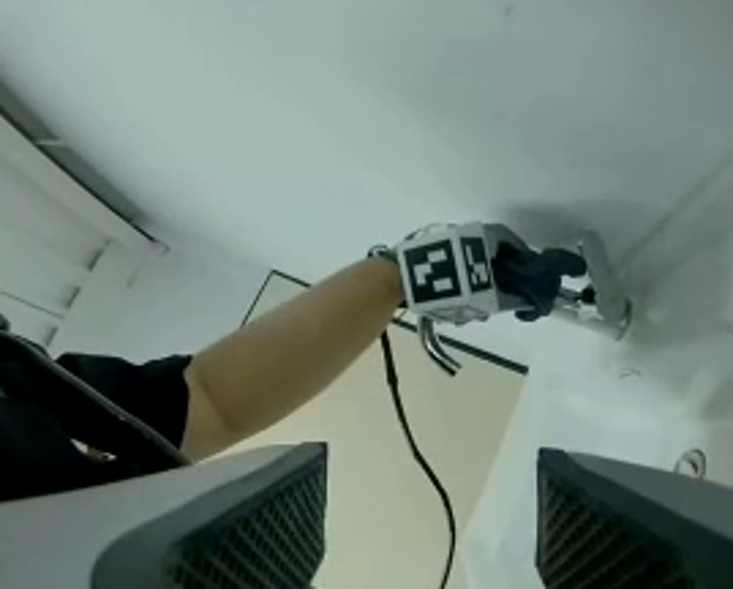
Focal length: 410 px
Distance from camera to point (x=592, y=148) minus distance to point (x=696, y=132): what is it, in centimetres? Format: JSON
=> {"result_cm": 8.1}
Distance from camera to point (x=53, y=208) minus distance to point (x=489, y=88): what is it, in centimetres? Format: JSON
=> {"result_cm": 148.9}
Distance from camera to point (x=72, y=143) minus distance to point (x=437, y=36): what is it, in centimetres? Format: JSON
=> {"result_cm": 119.1}
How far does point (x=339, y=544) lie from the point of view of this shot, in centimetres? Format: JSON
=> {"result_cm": 123.4}
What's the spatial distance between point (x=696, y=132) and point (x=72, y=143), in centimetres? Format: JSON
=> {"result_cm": 200.4}
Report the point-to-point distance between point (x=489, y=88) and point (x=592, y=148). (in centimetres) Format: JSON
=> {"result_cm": 11.2}
